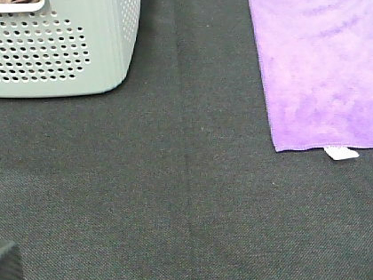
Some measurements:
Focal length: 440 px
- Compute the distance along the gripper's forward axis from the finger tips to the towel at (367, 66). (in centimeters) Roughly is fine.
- roughly 36 centimeters
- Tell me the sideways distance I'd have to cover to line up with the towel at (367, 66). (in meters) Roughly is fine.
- 0.18 meters to the right
